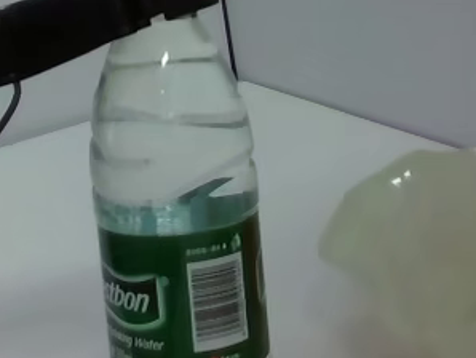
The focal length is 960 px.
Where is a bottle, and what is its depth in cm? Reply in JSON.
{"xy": [174, 179], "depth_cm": 36.9}
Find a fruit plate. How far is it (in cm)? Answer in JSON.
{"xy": [430, 232], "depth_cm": 51.3}
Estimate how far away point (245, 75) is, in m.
0.963
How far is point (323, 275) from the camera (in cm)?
54.9
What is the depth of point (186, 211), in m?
0.369
